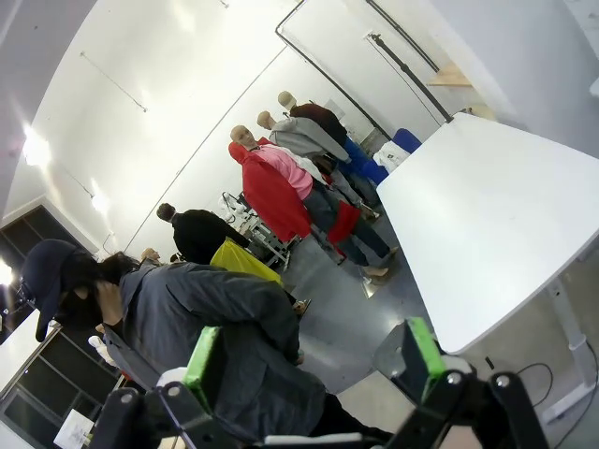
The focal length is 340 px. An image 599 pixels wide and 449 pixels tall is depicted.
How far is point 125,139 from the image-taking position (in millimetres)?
4145

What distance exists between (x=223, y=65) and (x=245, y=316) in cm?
369.4

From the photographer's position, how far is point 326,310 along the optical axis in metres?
2.961

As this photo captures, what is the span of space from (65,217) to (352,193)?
5.015 m

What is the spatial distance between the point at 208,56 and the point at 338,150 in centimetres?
201.6

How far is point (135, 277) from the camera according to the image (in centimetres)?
75.6

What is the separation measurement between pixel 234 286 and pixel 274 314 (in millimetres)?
115

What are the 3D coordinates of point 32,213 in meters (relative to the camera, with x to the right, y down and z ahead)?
(-5.103, -0.358, 4.966)

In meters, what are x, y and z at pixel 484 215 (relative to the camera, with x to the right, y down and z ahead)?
(0.505, -0.047, 0.830)

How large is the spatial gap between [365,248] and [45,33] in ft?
13.751

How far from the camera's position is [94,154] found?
427.2 cm

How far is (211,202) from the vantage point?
4.647 metres

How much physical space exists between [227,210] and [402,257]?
289.6cm

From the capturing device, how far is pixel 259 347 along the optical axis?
30.60 inches

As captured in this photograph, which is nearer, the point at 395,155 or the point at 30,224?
the point at 395,155

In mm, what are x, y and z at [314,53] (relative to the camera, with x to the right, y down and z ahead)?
(139, -1817, 3094)

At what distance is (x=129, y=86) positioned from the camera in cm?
372.1

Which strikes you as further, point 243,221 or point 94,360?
point 94,360

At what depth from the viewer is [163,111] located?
393.7cm

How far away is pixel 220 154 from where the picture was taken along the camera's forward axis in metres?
4.271

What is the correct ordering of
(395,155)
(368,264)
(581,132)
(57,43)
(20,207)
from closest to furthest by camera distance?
(581,132) → (395,155) → (368,264) → (57,43) → (20,207)

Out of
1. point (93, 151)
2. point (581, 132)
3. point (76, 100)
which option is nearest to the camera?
point (581, 132)
